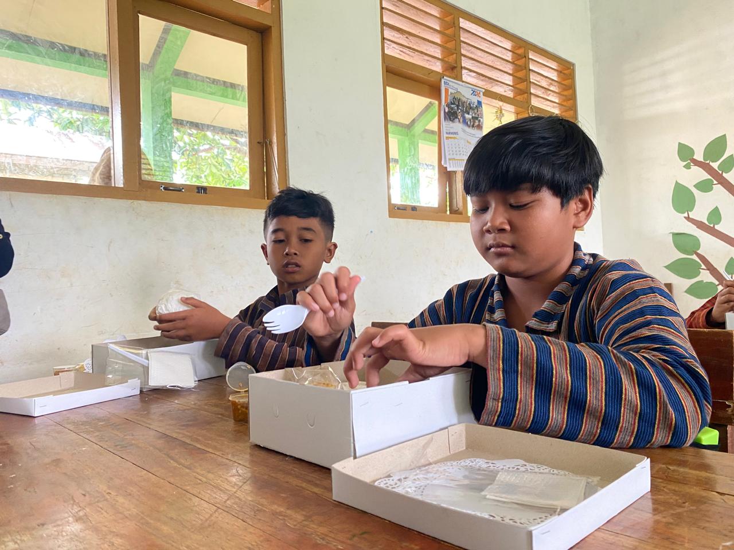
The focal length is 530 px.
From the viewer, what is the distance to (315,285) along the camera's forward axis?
31.2 inches

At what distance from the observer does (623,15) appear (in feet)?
12.7

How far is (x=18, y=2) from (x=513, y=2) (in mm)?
2858

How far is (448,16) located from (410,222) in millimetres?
1254

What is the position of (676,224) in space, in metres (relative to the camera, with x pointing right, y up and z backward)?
(2.15, 0.35, -3.65)

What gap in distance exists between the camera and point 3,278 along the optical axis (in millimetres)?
1534

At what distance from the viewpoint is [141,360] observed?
3.69 ft

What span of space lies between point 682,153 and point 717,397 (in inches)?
93.1

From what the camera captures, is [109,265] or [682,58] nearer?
[109,265]

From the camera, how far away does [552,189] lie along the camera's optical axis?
843 mm

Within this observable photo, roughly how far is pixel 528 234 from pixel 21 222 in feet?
4.87

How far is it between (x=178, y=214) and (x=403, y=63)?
1526 mm

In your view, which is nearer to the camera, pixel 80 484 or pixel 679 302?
pixel 80 484

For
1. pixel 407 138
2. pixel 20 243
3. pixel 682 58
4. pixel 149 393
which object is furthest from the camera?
pixel 682 58

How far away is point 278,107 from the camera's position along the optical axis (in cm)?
219

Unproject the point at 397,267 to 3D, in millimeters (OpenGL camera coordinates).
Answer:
(152, 36, -2656)

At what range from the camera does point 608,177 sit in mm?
4000

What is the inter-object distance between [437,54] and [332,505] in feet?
9.64

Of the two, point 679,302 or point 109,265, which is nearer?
point 109,265

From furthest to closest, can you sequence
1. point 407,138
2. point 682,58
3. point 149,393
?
1. point 682,58
2. point 407,138
3. point 149,393

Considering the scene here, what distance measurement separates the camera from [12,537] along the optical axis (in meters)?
0.42

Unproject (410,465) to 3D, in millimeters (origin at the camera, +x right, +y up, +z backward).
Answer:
(44, -192, -531)

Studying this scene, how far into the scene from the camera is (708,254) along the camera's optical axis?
11.4 feet
